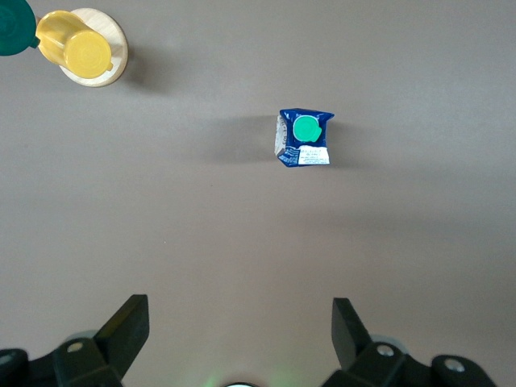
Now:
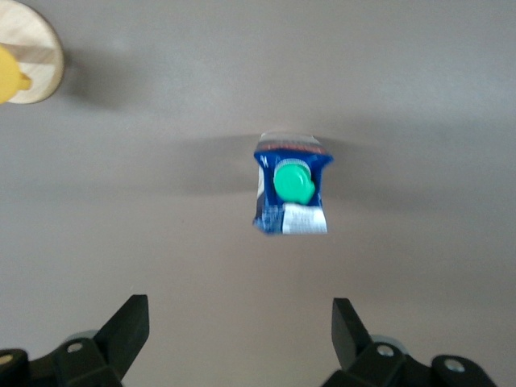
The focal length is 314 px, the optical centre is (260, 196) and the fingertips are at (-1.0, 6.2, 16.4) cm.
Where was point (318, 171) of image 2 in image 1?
[324, 122]
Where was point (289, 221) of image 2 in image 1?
[303, 156]
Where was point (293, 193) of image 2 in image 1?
[306, 136]
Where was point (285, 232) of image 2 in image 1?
[300, 163]
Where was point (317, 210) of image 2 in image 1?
[322, 148]
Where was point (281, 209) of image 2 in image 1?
[298, 149]
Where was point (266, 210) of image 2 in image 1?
[287, 149]
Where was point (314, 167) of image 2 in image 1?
[321, 120]
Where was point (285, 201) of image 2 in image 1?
[301, 144]
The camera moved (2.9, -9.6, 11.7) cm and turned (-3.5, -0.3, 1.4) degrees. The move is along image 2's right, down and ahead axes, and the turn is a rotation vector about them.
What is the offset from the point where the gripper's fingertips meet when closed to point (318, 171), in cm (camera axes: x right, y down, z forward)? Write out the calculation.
In image 1: (324, 122)
Lens distortion: small
Corrected for the turn = (324, 122) rotated by (3.5, 0.3, -1.4) degrees = (325, 100)
Parallax in y = 100 − 171 = -71 px
Pixels from centre = 100 − 196 = -96 px
Depth = (focal length × move down − pixels from centre × move ahead) / parallax = (314 × (-9.6) − (-96) × 11.7) / (-71) = (-3014.4 − (-1123.2)) / (-71) = -1891.2 / (-71) = 26.6 cm
Right of the camera = (x − centre x) × depth / focal length = (318 − 260) × 26.6 / 314 = 4.9 cm
Down from the camera = (y − centre y) × depth / focal length = (171 − 196) × 26.6 / 314 = -2.1 cm
From the fingertips = (right, down, depth) − fingertips = (4.9, -2.1, 26.6) − (-1.0, 6.2, 16.4) = (5.9, -8.3, 10.2) cm
Between the fingers? no
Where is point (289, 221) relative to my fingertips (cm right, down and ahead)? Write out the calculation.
In image 1: (303, 156)
Lens distortion: small
Corrected for the turn = (303, 156) rotated by (3.5, 0.3, -1.4) degrees = (304, 135)
Parallax in y = 135 − 221 = -86 px
Pixels from centre = 135 − 196 = -61 px
Depth = (focal length × move down − pixels from centre × move ahead) / parallax = (314 × (-9.6) − (-61) × 11.7) / (-86) = (-3014.4 − (-713.7)) / (-86) = -2300.7 / (-86) = 26.8 cm
Right of the camera = (x − centre x) × depth / focal length = (289 − 260) × 26.8 / 314 = 2.5 cm
Down from the camera = (y − centre y) × depth / focal length = (221 − 196) × 26.8 / 314 = 2.1 cm
From the fingertips = (right, down, depth) − fingertips = (2.5, 2.1, 26.8) − (-1.0, 6.2, 16.4) = (3.5, -4.1, 10.4) cm
Between the fingers? no
